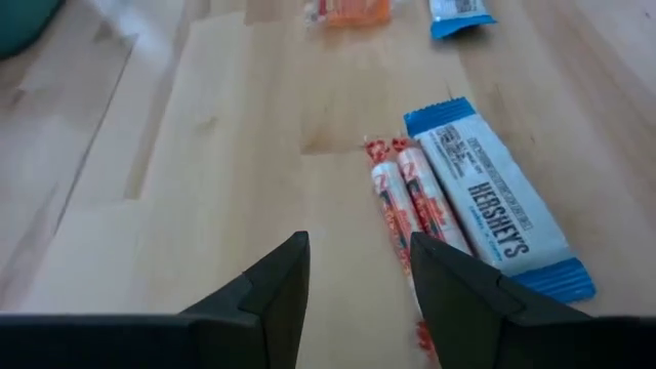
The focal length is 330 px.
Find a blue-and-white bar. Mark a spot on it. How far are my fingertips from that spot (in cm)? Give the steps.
Where the fingertips would meet: at (361, 245), depth ≈ 11.0 cm
Blue-and-white bar: at (500, 209), depth ≈ 12.6 cm
Forward = object depth − fingertip depth = 12.6 − 11.0 = 1.6 cm
Right of the fingertips ≈ 5.5 cm
Down from the fingertips ≈ -1.1 cm
Straight-line distance = √(forward² + right² + down²) = √(1.6² + 5.5² + (-1.1)²) = 5.8 cm
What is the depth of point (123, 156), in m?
0.189
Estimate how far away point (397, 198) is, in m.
0.135
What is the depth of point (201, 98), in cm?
20.3
